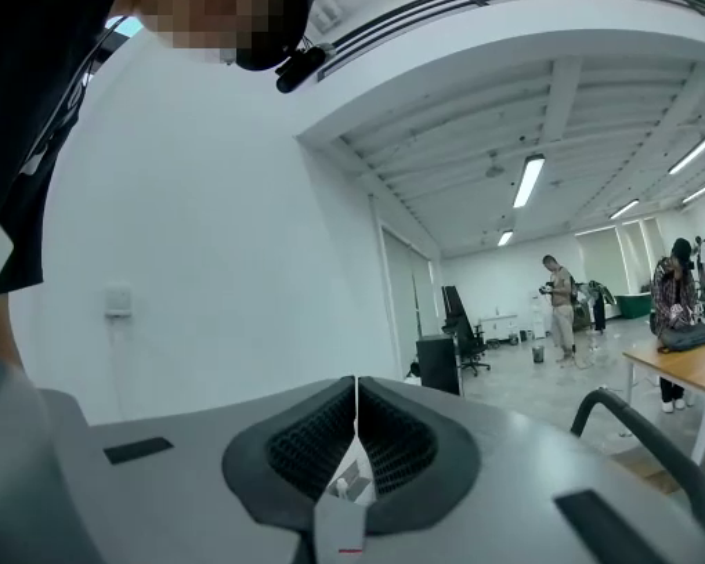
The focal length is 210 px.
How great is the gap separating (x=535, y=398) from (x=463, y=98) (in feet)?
10.967

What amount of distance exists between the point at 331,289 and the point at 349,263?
0.325 meters

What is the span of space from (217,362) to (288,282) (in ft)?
1.646

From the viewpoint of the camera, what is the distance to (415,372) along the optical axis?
287.8 centimetres

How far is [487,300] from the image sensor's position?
15.302ft

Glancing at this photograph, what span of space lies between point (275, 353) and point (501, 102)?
7.828 ft

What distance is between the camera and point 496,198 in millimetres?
2714

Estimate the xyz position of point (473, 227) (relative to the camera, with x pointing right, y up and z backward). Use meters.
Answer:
(2.506, 1.123, -3.858)

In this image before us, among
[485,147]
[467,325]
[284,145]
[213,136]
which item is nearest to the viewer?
[213,136]

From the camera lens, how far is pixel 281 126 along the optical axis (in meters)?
1.134

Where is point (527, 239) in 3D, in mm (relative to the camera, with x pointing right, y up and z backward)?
(4369, 1028, -4210)

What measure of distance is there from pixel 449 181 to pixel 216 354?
2852mm

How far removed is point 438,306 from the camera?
5026 millimetres

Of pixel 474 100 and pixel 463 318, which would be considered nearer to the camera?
pixel 474 100

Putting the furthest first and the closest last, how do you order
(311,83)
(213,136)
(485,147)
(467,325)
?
(467,325), (485,147), (311,83), (213,136)

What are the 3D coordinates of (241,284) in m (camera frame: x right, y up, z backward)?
(-0.468, -0.011, -0.819)

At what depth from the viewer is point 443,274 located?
5264 millimetres

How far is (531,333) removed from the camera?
403.5 centimetres

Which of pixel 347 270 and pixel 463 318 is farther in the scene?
pixel 463 318

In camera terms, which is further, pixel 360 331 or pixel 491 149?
pixel 491 149

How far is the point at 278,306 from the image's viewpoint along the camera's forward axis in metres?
0.966

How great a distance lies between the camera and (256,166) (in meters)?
0.950

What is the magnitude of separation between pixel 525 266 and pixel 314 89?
5579mm
